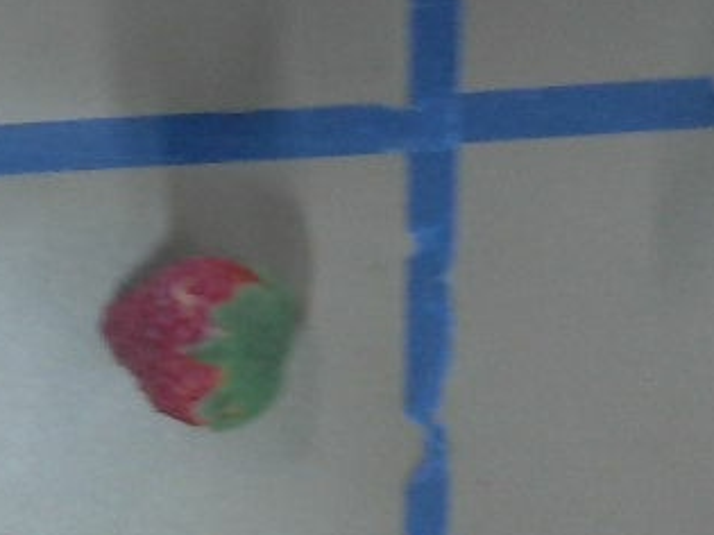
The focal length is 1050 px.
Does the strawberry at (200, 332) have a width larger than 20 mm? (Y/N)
Y.
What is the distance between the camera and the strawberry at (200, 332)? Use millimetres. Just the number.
183
